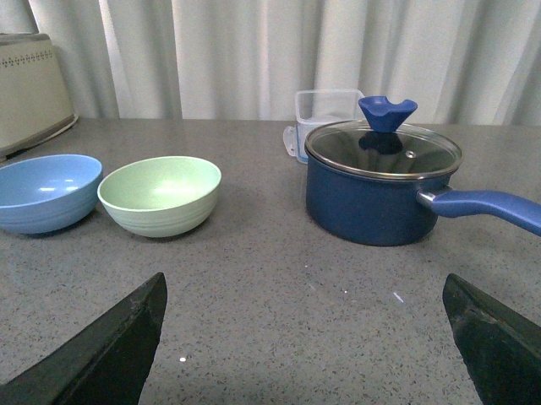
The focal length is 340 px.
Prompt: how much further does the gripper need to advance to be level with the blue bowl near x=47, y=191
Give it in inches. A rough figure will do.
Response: I'd say 12in.

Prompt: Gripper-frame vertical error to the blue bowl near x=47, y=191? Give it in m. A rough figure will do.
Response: The up/down move of the end effector in its own frame that lines it up with the blue bowl near x=47, y=191 is 0.13m down.

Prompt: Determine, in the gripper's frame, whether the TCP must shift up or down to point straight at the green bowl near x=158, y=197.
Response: For pointing at the green bowl near x=158, y=197, the required vertical shift in gripper coordinates is down.

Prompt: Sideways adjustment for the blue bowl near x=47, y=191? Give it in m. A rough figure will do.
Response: 0.30m left to line up with the blue bowl near x=47, y=191.

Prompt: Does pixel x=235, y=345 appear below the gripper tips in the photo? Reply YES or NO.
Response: YES.

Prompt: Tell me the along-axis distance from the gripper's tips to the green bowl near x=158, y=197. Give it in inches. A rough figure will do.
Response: About 12in along the axis.

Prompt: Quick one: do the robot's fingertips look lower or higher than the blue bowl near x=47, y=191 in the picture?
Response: In the picture, the robot's fingertips appear lower than the blue bowl near x=47, y=191.

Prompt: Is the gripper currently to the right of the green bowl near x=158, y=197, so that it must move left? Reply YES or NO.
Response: YES

